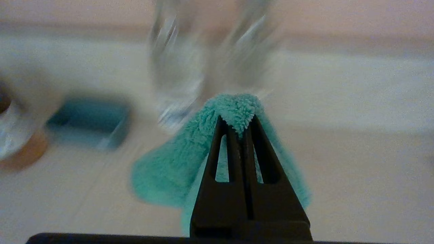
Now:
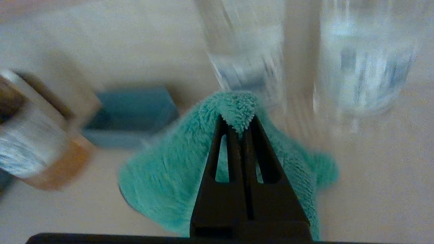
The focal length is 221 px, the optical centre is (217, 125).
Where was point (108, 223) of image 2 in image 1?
[67, 195]
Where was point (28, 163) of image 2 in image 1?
[3, 147]
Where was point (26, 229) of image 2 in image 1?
out of view
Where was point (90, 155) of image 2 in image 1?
[49, 146]
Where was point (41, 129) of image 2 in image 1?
[17, 122]
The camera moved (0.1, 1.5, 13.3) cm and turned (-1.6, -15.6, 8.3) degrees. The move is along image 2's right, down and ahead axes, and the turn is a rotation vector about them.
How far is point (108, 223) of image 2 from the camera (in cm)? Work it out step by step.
In image 1: (67, 195)
Lens distortion: small
Corrected for the turn = (67, 195) rotated by (1.6, 15.6, -8.3) degrees = (153, 194)
Disparity in x = 153 - 108 = 45 px
Pixels from centre = 153 - 217 = -64 px
Depth = (focal length * move right - pixels from centre * move ahead) / disparity = (221 * 0.1 - (-64) * 13.3) / 45 = (22.1 - (-851.2)) / 45 = 873.3 / 45 = 19.4 cm
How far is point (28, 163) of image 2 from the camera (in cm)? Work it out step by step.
In image 1: (3, 147)
Lens distortion: small
Corrected for the turn = (3, 147) rotated by (1.6, 15.6, -8.3) degrees = (101, 159)
Disparity in x = 101 - 28 = 73 px
Pixels from centre = 101 - 217 = -116 px
Depth = (focal length * move right - pixels from centre * move ahead) / disparity = (221 * 0.1 - (-116) * 13.3) / 73 = (22.1 - (-1542.8)) / 73 = 1564.9 / 73 = 21.4 cm
